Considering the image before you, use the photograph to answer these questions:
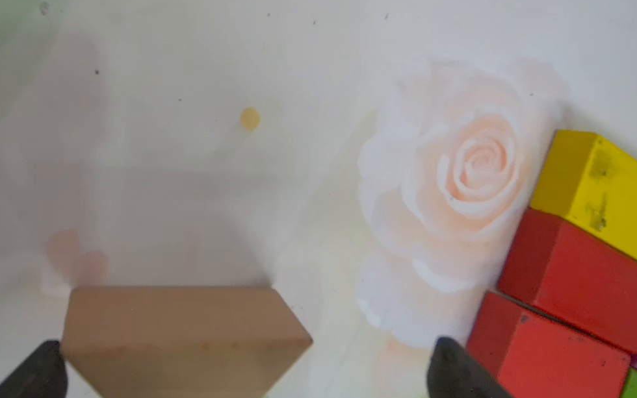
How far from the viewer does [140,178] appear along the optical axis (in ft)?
0.375

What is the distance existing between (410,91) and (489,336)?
8.5cm

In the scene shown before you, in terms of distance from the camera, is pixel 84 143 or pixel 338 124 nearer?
pixel 84 143

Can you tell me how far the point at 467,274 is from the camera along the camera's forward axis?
17.3 centimetres

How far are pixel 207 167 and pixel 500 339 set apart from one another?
0.114 m

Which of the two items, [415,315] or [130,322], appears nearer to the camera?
[130,322]

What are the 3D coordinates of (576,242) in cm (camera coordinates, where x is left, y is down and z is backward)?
(-8.7, 1.2, -17.1)

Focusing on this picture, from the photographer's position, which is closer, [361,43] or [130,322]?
[130,322]

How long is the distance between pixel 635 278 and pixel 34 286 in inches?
8.04

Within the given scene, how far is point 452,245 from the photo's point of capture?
0.167 metres

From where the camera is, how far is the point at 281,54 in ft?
0.409

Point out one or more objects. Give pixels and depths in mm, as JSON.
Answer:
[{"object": "tan triangle", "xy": [183, 369], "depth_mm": 101}]

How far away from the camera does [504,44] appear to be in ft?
0.527

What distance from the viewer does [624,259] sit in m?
0.183

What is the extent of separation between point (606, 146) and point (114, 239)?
0.544 ft

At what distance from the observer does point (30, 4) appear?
9.3 cm

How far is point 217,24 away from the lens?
11.5cm

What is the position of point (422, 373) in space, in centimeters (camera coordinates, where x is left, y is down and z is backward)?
(-3.4, 5.5, -17.2)
